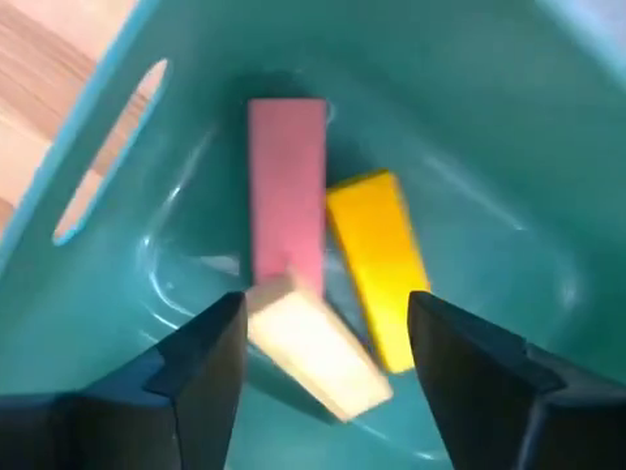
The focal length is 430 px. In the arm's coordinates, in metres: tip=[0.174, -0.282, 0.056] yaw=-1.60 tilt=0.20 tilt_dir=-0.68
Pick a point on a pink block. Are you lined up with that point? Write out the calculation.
Pink block: pixel (287, 179)
Where the gripper would land: (315, 276)
Gap right in the picture: about -0.009 m
Gap up in the picture: about 0.031 m
Picture right, in the arm's axes = (cos(yaw), sin(yaw)) = (cos(-1.60), sin(-1.60)) = (-0.029, -1.000)
Picture up, in the arm's axes = (-sin(yaw), cos(yaw)) = (1.000, -0.029)
Move = gap right * picture right + gap up * picture up = -0.009 * (-0.029, -1.000) + 0.031 * (1.000, -0.029) = (0.031, 0.008) m
New position = tip + move = (0.174, -0.282) + (0.031, 0.008) = (0.205, -0.274) m
Length of the move = sqrt(0.031^2 + 0.008^2) = 0.032 m
Lined up (within 0.02 m)? 0.032 >= 0.02, so no
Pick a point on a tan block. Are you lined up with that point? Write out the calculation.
Tan block: pixel (314, 346)
Where the gripper would land: (315, 276)
Gap right in the picture: about 0.000 m
Gap up in the picture: about -0.023 m
Picture right, in the arm's axes = (cos(yaw), sin(yaw)) = (cos(-1.60), sin(-1.60)) = (-0.029, -1.000)
Picture up, in the arm's axes = (-sin(yaw), cos(yaw)) = (1.000, -0.029)
Move = gap right * picture right + gap up * picture up = 0.000 * (-0.029, -1.000) + (-0.023) * (1.000, -0.029) = (-0.023, 0.001) m
New position = tip + move = (0.174, -0.282) + (-0.023, 0.001) = (0.151, -0.281) m
Length of the move = sqrt((-0.023)^2 + 0.001^2) = 0.023 m
Lined up (within 0.02 m)? 0.023 >= 0.02, so no
